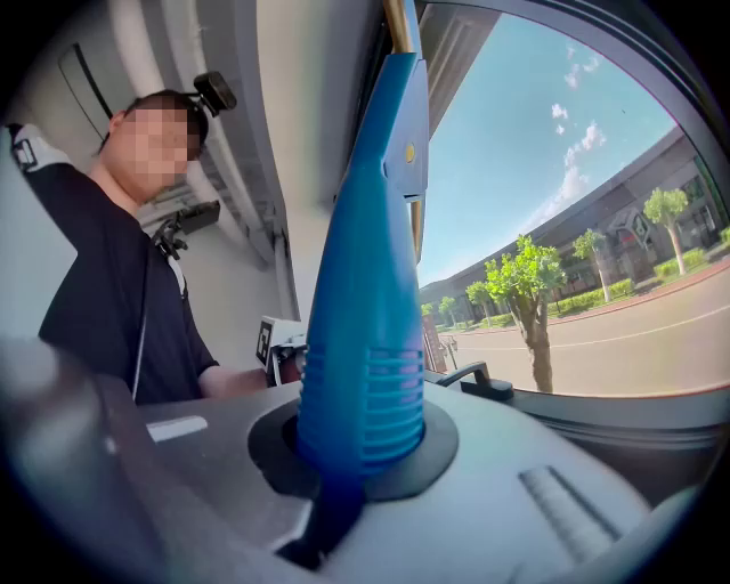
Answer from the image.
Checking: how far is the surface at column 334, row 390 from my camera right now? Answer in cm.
approximately 5.2 cm
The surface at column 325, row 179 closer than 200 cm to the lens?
yep
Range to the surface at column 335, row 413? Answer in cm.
approximately 5.0 cm
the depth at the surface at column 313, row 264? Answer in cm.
approximately 74.1 cm
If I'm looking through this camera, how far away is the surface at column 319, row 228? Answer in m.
approximately 0.793 m
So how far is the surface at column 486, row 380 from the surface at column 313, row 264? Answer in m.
approximately 0.716 m
